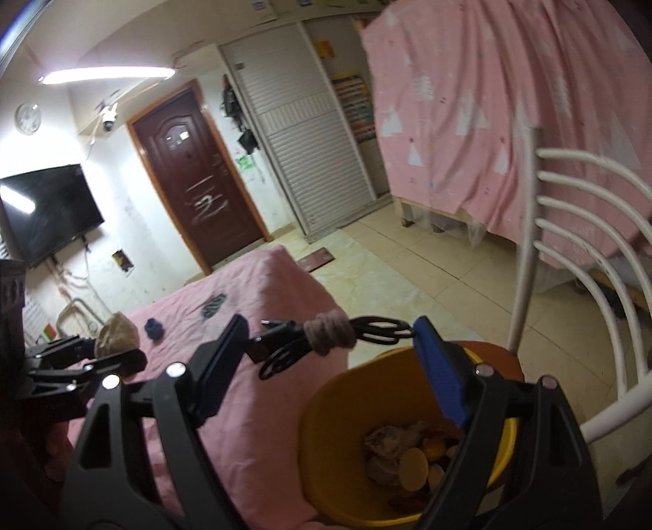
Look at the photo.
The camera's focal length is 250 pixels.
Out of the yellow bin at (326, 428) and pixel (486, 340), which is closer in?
yellow bin at (326, 428)
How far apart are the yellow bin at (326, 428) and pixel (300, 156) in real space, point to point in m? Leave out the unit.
2.04
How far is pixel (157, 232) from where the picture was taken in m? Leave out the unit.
2.29
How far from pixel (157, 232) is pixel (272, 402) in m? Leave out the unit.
2.82
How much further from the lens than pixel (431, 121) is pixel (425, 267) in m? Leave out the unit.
0.28
